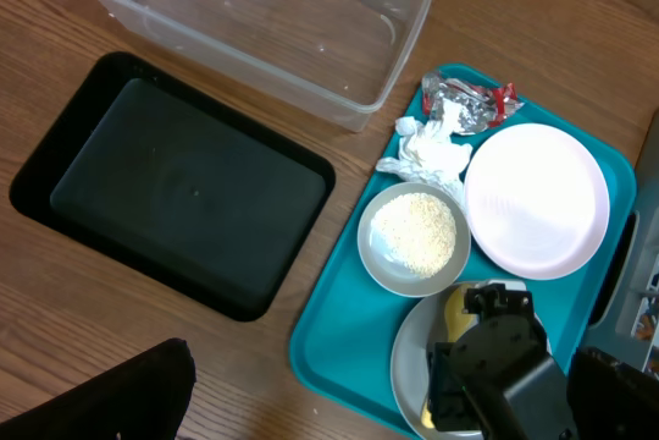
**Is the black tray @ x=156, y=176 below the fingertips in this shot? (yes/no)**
no

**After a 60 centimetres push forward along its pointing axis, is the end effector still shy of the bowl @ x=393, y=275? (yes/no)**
no

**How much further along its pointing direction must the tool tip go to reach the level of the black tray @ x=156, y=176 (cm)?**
33.3 centimetres

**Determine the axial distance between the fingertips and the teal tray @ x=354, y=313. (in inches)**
11.0 inches

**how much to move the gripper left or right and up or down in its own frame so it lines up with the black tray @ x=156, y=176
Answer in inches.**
left 9.6 inches, then down 2.9 inches

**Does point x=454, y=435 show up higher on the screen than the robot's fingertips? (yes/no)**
no

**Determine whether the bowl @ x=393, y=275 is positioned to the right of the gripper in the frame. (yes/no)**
yes

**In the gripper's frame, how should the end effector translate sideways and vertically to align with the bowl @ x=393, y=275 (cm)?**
right 1.3 centimetres, then down 17.5 centimetres

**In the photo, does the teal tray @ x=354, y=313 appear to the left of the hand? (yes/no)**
yes

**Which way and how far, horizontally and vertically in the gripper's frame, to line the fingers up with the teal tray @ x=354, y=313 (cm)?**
left 3.0 centimetres, then down 21.4 centimetres

